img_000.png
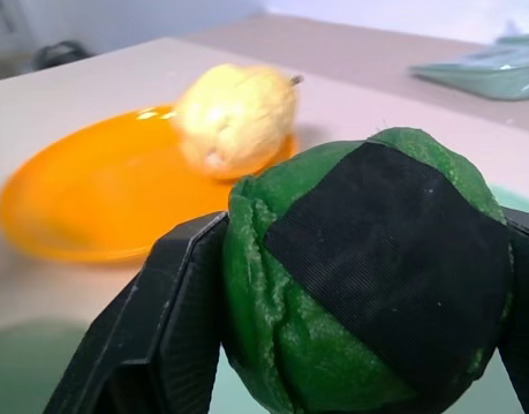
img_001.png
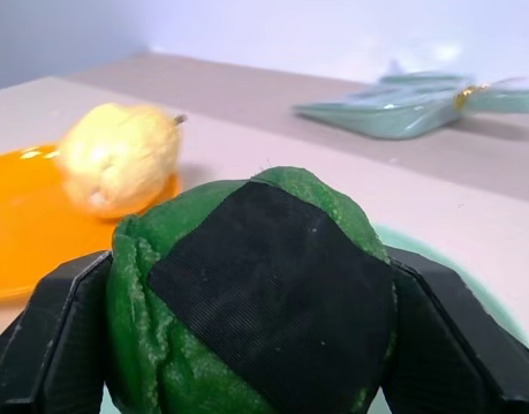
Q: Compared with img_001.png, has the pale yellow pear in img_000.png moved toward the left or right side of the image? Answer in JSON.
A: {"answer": "right"}
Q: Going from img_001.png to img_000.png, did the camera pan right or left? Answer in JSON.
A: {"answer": "left"}
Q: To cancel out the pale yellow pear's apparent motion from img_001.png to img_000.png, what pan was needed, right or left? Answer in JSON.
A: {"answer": "right"}
